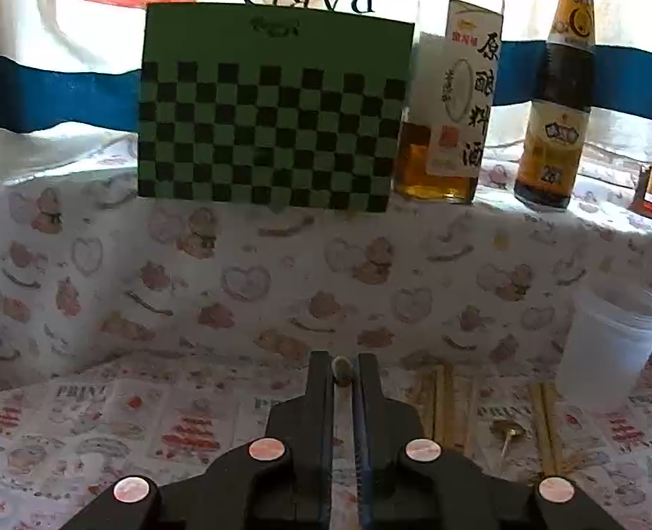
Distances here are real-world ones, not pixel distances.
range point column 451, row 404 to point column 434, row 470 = 27.8 cm
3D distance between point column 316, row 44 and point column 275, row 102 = 4.5 cm
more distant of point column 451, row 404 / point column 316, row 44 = Point column 451, row 404
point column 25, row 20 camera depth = 23.7 cm
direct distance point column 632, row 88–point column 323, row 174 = 30.1 cm
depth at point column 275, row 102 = 25.8 cm
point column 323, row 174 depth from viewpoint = 28.3 cm
